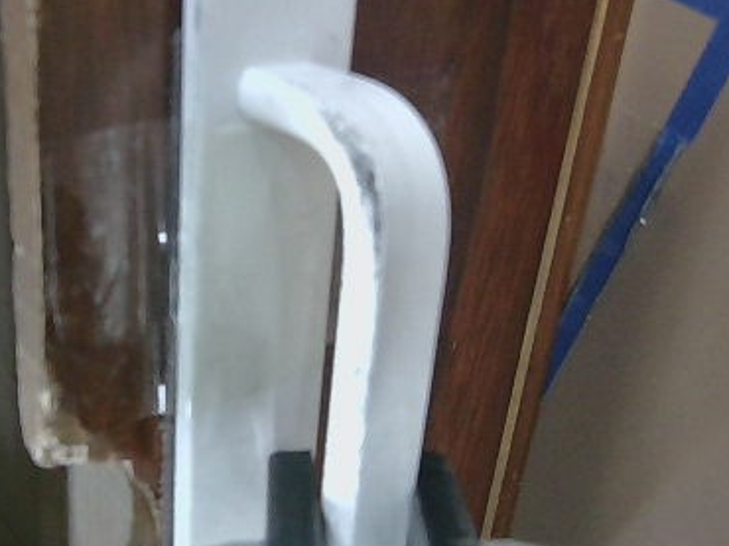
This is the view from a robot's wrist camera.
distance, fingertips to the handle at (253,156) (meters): 0.06
